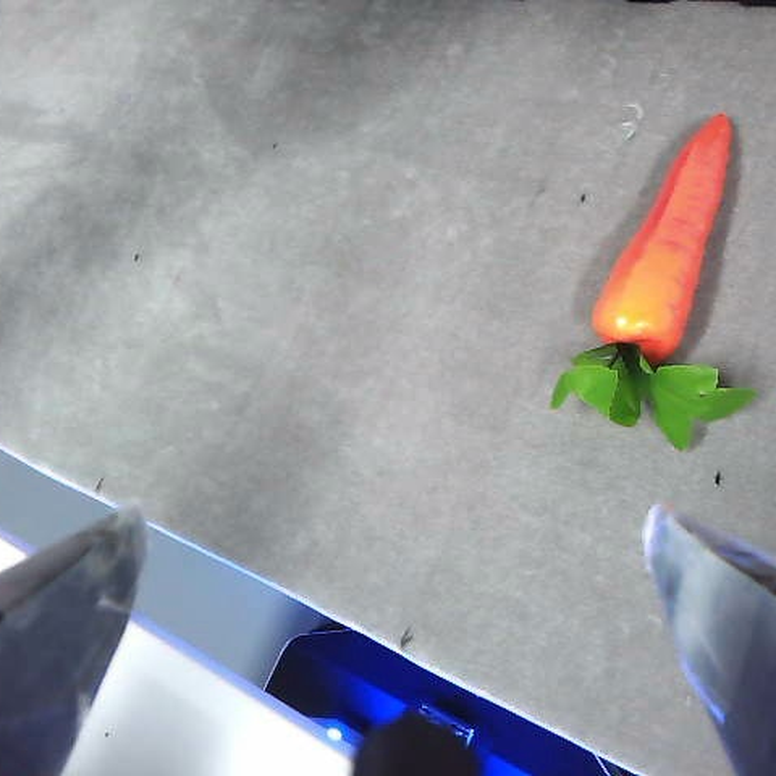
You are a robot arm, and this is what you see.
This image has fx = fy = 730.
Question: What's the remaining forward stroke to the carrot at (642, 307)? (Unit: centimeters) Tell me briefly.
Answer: The axial distance from the jaws to the carrot at (642, 307) is 20.4 cm.

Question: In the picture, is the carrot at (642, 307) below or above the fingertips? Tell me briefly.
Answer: In the picture, the carrot at (642, 307) is above the fingertips.

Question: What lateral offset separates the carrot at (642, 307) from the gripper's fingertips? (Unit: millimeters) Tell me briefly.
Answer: Measured sideways from the fingers, the position of the carrot at (642, 307) is 109 mm right.

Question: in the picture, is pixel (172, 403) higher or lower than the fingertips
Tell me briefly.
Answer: Pixel (172, 403) is higher in the picture.

